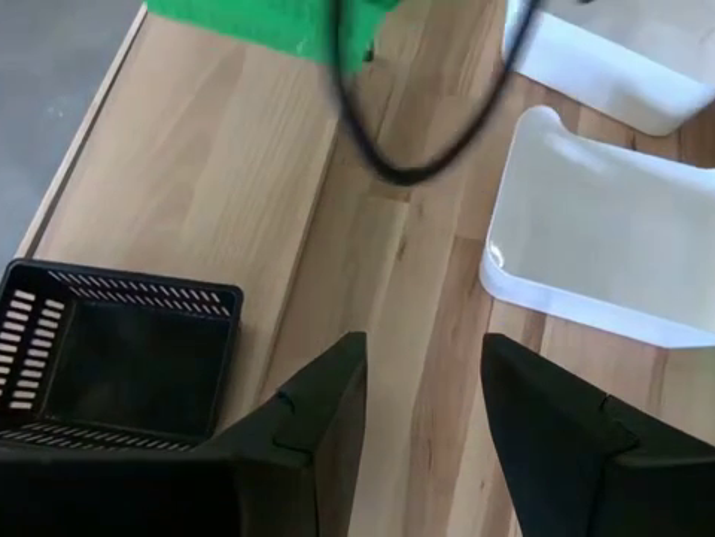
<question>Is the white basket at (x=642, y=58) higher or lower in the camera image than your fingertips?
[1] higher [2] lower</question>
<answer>[1] higher</answer>
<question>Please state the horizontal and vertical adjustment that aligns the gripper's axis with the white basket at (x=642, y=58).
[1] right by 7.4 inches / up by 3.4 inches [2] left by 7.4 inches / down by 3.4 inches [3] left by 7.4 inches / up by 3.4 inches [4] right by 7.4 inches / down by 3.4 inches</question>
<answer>[1] right by 7.4 inches / up by 3.4 inches</answer>
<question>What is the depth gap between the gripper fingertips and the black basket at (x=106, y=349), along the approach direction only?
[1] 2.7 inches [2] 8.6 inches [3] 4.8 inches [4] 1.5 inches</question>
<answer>[2] 8.6 inches</answer>
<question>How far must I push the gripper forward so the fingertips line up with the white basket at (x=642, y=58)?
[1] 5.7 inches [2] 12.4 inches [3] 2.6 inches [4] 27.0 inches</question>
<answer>[2] 12.4 inches</answer>
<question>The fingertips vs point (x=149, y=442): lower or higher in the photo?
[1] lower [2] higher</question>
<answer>[2] higher</answer>
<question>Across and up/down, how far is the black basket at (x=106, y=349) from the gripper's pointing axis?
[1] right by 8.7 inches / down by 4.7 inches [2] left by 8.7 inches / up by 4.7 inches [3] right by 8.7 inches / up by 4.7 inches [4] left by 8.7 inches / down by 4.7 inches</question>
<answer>[4] left by 8.7 inches / down by 4.7 inches</answer>
